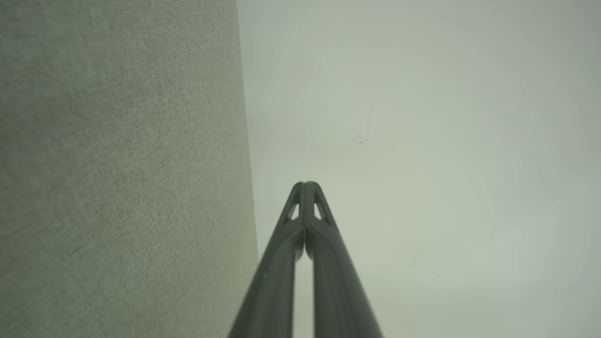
The distance between the lens and the spot at pixel column 127, row 162 is 5.3 inches.
The distance between the lens and the spot at pixel column 63, row 109 is 3.9 inches.
The straight-line distance between the spot at pixel column 127, row 301 and the spot at pixel column 127, row 162 is 3.5 inches.
The distance between the lens and the spot at pixel column 235, row 201 is 13.3 inches.
Of the spot at pixel column 42, row 94 and the spot at pixel column 492, row 65, the more remote from the camera is the spot at pixel column 492, row 65.
The camera sees the spot at pixel column 396, row 148 at a depth of 22.3 inches.
